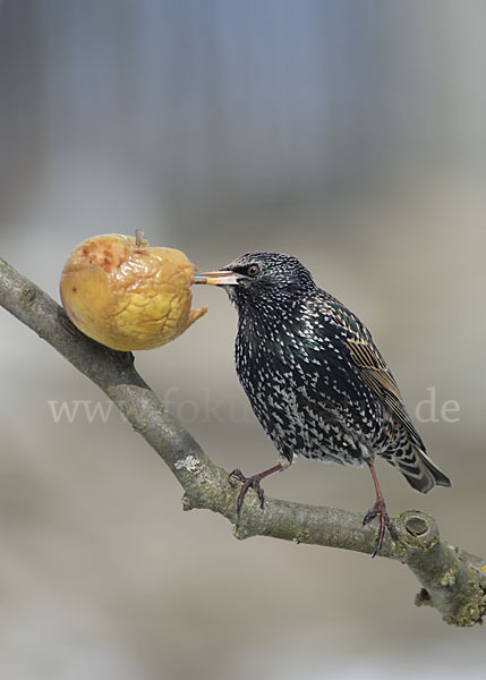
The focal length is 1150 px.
[INFO] real distance the yellow apple near [128, 291] to the bird near [317, 379]: 19.2cm
[INFO] the bird distance to camera: 69.2cm
[INFO] Distance (the spot at [383, 542], the spot at [308, 441]): 8.5cm
